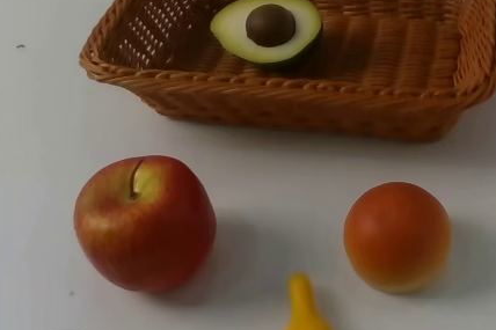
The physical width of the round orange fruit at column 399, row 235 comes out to 0.06 m.
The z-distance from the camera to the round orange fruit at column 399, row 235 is 0.40 m.
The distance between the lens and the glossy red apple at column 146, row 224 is 0.39 m.
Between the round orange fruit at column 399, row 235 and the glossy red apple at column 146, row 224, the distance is 0.14 m.
